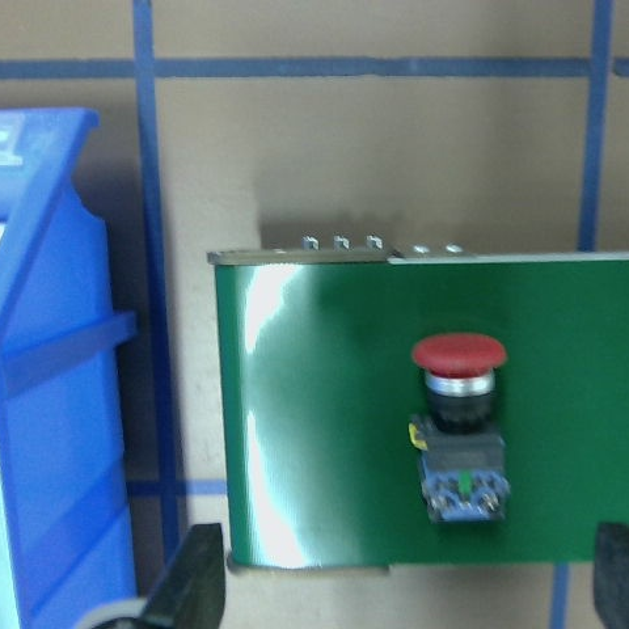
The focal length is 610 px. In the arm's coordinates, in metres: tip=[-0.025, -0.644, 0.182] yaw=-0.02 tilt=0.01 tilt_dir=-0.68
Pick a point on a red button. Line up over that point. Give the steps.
Red button: pixel (459, 419)
Spot straight below the gripper: (395, 409)
Error right in the image ~ 0.029 m
Error up in the image ~ -0.003 m
Image right, in the arm's axes = (cos(yaw), sin(yaw)) = (cos(-0.02), sin(-0.02)) = (1.000, -0.020)
Image up, in the arm's axes = (-sin(yaw), cos(yaw)) = (0.020, 1.000)
Move = error right * image right + error up * image up = 0.029 * (1.000, -0.020) + (-0.003) * (0.020, 1.000) = (0.029, -0.004) m
Goal = tip + move = (-0.025, -0.644) + (0.029, -0.004) = (0.004, -0.648) m
Length of the move = sqrt(0.029**2 + (-0.004)**2) = 0.029 m
Lined up before moving (within 0.02 m)? 0.029 >= 0.02, so no
